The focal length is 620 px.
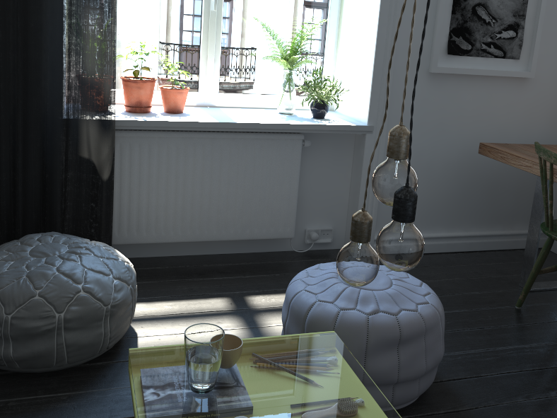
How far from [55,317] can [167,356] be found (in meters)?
9.16

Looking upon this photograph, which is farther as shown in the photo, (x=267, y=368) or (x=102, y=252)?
(x=267, y=368)

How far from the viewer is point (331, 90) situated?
135 inches

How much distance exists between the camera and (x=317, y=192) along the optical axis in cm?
356

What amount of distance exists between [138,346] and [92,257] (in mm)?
406

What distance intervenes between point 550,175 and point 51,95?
2260 millimetres

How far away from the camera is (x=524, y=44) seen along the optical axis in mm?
3542

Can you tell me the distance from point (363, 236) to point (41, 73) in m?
2.15

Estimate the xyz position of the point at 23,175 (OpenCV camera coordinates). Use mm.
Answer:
(-1150, -151, 2809)

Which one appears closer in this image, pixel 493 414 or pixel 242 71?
pixel 493 414

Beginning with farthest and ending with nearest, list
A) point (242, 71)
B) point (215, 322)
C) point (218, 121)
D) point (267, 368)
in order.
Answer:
point (267, 368) > point (242, 71) > point (218, 121) > point (215, 322)

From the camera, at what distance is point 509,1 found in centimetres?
343

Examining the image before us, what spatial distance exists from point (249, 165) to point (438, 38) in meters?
1.25

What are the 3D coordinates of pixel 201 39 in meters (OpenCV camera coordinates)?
(-0.44, -0.96, 3.46)

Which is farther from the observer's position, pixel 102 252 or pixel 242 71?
pixel 242 71

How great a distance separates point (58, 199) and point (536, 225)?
238 cm

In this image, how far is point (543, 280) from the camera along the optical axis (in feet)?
11.4

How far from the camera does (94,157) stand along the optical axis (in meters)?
2.89

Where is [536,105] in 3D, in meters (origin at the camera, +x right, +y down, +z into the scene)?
(1.55, -0.62, 3.70)

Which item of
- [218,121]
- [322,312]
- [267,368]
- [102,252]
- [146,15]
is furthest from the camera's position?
[267,368]

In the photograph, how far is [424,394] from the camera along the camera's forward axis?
7.70 ft

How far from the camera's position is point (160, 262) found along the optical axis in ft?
10.9

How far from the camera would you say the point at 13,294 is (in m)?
2.17
